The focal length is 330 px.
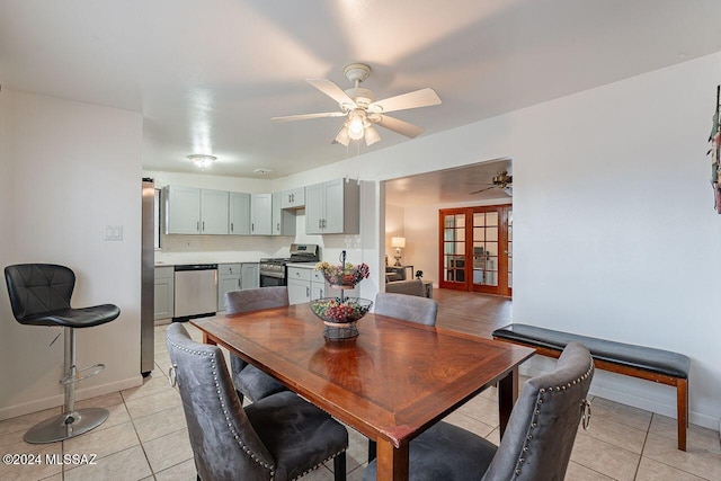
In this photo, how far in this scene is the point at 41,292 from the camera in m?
2.38

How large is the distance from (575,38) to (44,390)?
441 cm

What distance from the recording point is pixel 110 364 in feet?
9.34

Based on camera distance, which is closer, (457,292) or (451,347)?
(451,347)

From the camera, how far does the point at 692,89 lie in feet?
7.25

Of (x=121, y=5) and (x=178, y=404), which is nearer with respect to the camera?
(x=121, y=5)

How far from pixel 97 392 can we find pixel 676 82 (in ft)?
16.2

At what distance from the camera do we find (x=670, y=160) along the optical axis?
7.52 feet

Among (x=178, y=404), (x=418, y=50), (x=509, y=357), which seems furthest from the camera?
(x=178, y=404)

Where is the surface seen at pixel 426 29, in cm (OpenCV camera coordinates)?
(36, -116, 183)

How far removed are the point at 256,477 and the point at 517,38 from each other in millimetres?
2456

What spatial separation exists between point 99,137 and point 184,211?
2.49 meters

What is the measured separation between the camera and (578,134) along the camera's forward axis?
2.68m

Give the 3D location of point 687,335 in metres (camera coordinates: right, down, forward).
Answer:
(2.21, 0.64, 2.25)

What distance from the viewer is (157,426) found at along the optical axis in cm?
226

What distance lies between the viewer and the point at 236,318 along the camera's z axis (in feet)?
6.72

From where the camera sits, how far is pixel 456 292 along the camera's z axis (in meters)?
8.27

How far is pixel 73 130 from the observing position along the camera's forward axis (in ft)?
8.96

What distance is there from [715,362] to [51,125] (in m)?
5.09

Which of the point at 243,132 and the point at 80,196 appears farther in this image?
the point at 243,132

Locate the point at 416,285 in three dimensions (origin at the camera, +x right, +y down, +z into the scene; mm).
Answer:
(935, 756, 5586)

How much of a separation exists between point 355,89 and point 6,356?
3159mm

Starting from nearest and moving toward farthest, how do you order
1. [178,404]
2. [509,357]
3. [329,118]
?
1. [509,357]
2. [178,404]
3. [329,118]
